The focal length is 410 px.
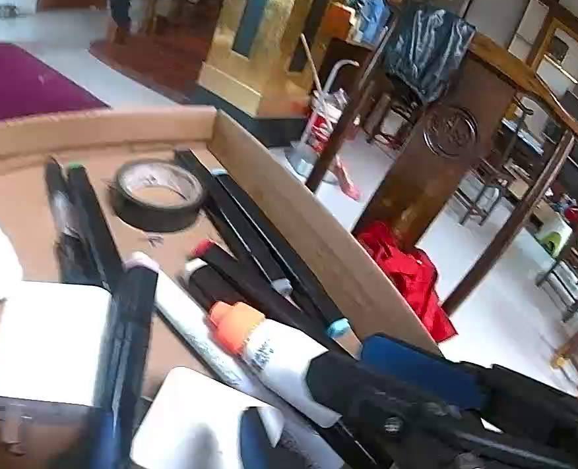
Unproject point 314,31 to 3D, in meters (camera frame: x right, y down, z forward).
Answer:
(0.195, -1.055, 1.951)

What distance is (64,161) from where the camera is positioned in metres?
0.26

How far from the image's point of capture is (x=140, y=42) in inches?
110.45

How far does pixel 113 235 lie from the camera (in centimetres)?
22.0

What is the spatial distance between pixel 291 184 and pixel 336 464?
0.581ft

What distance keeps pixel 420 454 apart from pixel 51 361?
130 mm

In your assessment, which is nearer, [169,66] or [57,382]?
[57,382]

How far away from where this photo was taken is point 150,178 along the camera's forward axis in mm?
264

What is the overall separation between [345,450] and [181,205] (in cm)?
16.2

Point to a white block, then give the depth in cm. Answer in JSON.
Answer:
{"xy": [202, 445], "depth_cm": 12.8}

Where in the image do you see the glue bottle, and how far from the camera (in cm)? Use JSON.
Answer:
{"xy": [275, 354], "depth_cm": 15.7}

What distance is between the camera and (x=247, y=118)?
2.07 meters

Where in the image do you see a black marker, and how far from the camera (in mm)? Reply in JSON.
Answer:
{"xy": [116, 379], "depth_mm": 128}

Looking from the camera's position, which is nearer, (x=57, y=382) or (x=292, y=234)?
(x=57, y=382)

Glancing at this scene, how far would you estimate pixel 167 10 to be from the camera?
117.60 inches

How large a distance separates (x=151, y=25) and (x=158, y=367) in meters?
3.36

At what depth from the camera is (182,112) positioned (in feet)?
0.99

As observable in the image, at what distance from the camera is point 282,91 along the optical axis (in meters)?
2.08

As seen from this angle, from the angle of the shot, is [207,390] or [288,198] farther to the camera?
[288,198]

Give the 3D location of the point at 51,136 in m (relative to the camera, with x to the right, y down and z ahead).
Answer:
(-0.157, -0.075, 0.243)
